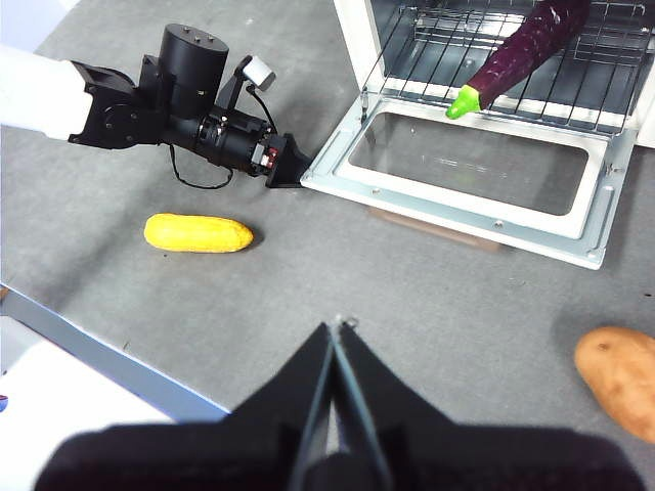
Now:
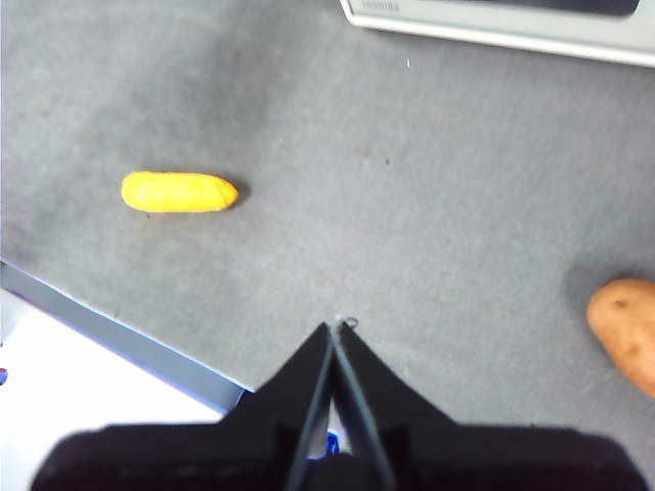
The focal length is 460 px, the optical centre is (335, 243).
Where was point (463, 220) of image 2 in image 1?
[460, 270]
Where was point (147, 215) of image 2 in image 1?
[165, 254]
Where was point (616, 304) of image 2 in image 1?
[600, 346]
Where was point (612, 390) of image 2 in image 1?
[599, 432]
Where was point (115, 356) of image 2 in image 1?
[119, 387]
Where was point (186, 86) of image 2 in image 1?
hidden
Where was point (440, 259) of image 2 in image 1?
[439, 304]
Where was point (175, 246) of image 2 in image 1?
[188, 283]
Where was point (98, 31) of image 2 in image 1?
hidden
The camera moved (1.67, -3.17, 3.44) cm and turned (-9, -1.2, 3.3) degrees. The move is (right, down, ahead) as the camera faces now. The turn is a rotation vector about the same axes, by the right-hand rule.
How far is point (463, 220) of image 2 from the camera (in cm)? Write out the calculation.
In image 1: (460, 270)
Lens distortion: small
With the camera's turn undone = (460, 270) rotated by (9, 1.2, -3.3) degrees = (470, 190)
Shift in y = 190 − 220 = -30 px
Pixels from centre = 190 − 243 = -53 px
Depth = (focal length × move down − pixels from centre × move ahead) / shift = (460 × (-3.17) − (-53) × 3.44) / (-30) = (-1458.2 − (-182.32)) / (-30) = -1275.88 / (-30) = 42.5 cm
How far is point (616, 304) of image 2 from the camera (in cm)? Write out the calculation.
In image 1: (600, 346)
Lens distortion: small
With the camera's turn undone = (600, 346) rotated by (9, 1.2, -3.3) degrees = (611, 258)
Shift in y = 258 − 304 = -46 px
Pixels from centre = 258 − 243 = 15 px
Depth = (focal length × move down − pixels from centre × move ahead) / shift = (460 × (-3.17) − 15 × 3.44) / (-46) = (-1458.2 − 51.6) / (-46) = -1509.8 / (-46) = 32.8 cm
